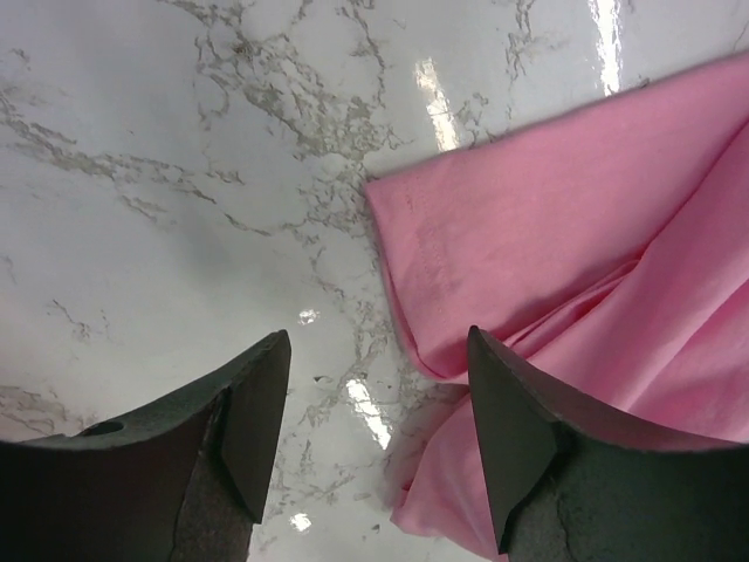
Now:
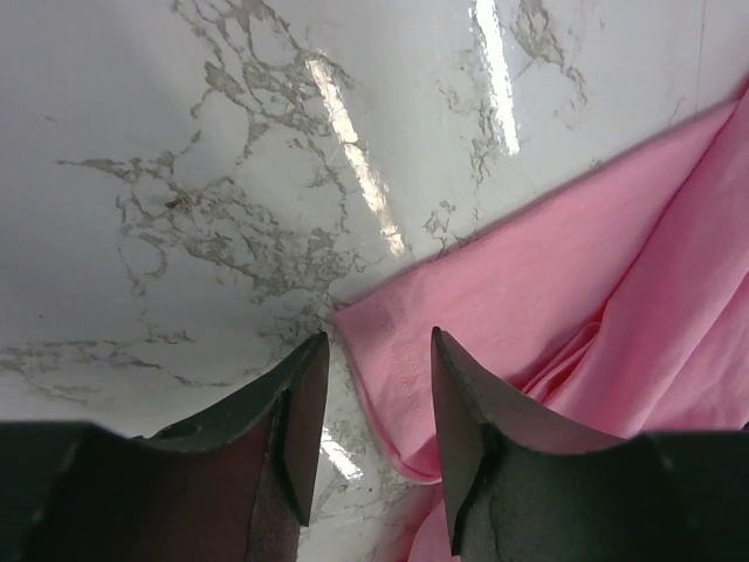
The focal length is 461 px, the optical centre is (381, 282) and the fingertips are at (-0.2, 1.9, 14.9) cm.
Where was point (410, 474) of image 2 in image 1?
[426, 372]
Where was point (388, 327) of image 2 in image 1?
[415, 211]
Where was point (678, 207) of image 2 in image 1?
[738, 144]
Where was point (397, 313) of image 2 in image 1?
[424, 198]
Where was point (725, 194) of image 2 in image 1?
out of view
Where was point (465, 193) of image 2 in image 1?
[499, 88]
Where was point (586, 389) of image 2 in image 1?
[615, 321]
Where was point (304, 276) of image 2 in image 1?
[342, 143]
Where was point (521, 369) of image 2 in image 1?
[551, 292]
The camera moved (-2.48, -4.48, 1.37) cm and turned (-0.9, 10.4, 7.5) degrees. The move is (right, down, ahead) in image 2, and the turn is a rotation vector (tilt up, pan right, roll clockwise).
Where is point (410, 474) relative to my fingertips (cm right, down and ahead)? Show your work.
Match in image 1: (426, 372)
Lens distortion: small
Corrected for the turn = (426, 372) rotated by (0.9, -10.4, -7.5) degrees = (353, 363)
Parallax in y = 363 - 474 = -111 px
Pixels from centre = 363 - 282 = 81 px
Depth = (focal length · move down - pixels from centre · move ahead) / parallax = (461 · (-4.48) - 81 · 1.37) / (-111) = (-2065.28 - 110.97) / (-111) = -2176.25 / (-111) = 19.6 cm
Right of the camera = (x - centre x) · depth / focal length = (410 - 381) · 19.6 / 461 = 1.2 cm
Down from the camera = (y - centre y) · depth / focal length = (474 - 282) · 19.6 / 461 = 8.2 cm
Offset = (right, down, depth) - fingertips = (1.2, 8.2, 19.6) - (-0.2, 1.9, 14.9) = (1.4, 6.3, 4.7) cm
Would the fingertips close on that exact spot? no
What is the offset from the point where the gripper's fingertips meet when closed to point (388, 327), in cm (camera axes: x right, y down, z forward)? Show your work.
Match in image 1: (415, 211)
Lens distortion: small
Corrected for the turn = (415, 211) rotated by (0.9, -10.4, -7.5) degrees = (321, 205)
Parallax in y = 205 - 327 = -122 px
Pixels from centre = 205 - 282 = -77 px
Depth = (focal length · move down - pixels from centre · move ahead) / parallax = (461 · (-4.48) - (-77) · 1.37) / (-122) = (-2065.28 - (-105.49)) / (-122) = -1959.79 / (-122) = 16.1 cm
Right of the camera = (x - centre x) · depth / focal length = (388 - 381) · 16.1 / 461 = 0.2 cm
Down from the camera = (y - centre y) · depth / focal length = (327 - 282) · 16.1 / 461 = 1.6 cm
Offset = (right, down, depth) - fingertips = (0.2, 1.6, 16.1) - (-0.2, 1.9, 14.9) = (0.4, -0.3, 1.2) cm
Would the fingertips close on that exact spot? maybe
